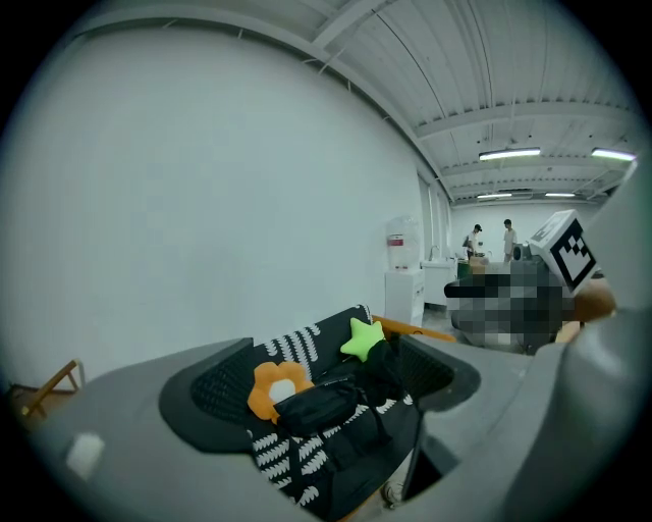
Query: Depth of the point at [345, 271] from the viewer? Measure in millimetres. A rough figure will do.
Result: Roughly 1013 mm.
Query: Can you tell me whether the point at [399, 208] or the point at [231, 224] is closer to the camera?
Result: It's the point at [231, 224].
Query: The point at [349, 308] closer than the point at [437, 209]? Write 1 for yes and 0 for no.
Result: 1
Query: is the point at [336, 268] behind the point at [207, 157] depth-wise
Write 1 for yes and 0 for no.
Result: 1
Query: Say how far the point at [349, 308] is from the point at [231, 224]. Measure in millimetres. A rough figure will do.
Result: That's roughly 854 mm.
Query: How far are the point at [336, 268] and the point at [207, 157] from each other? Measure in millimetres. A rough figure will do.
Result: ~882 mm
